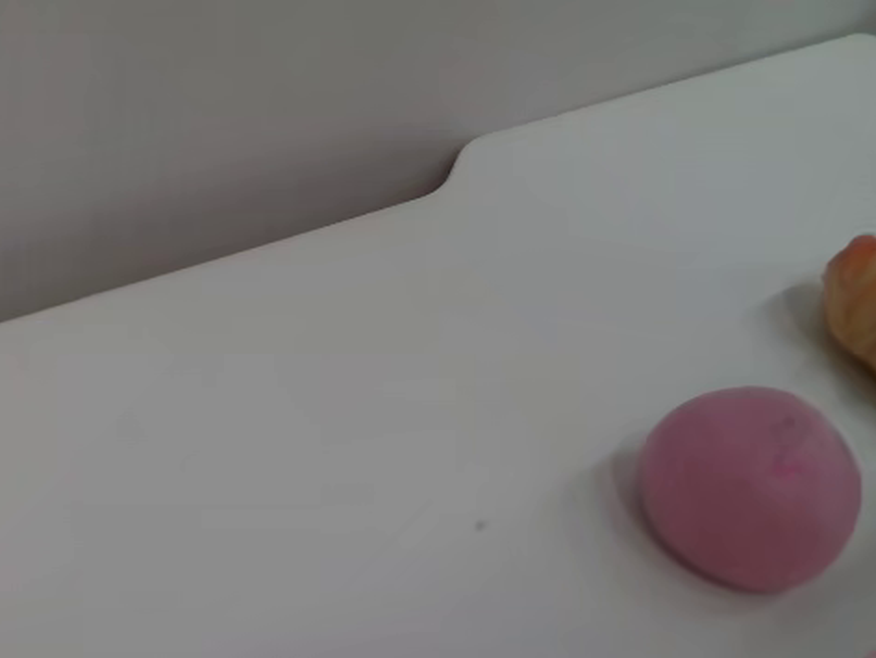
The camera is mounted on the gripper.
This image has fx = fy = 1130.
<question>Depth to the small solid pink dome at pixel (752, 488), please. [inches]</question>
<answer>12.8 in</answer>
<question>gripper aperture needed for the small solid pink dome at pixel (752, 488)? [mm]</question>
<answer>64 mm</answer>
